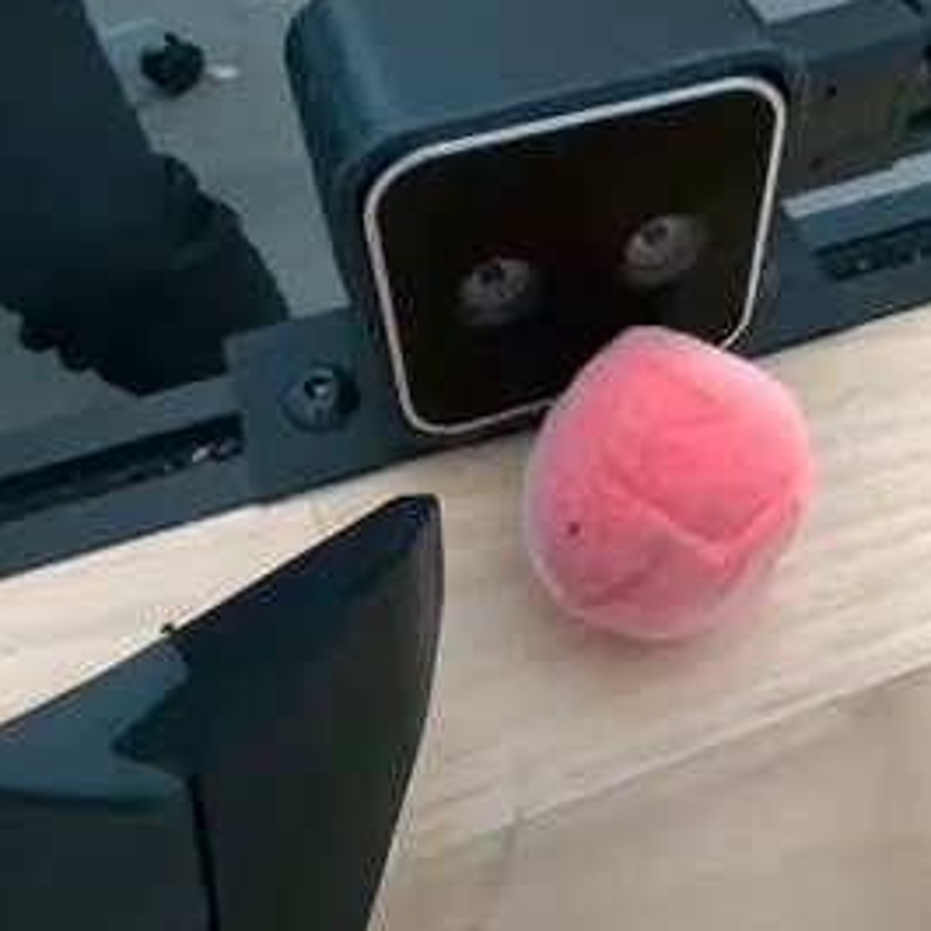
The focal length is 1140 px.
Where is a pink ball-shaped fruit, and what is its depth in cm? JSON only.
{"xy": [673, 481], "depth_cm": 11.3}
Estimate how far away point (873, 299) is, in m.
0.156
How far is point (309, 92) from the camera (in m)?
0.108
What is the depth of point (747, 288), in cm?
13.0
